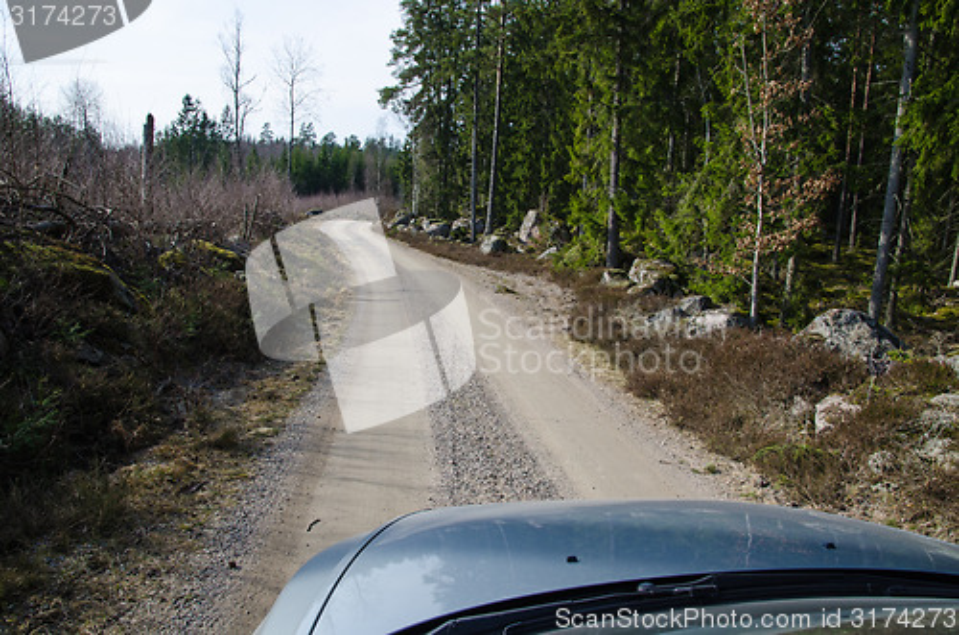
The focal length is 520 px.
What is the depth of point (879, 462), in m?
5.39
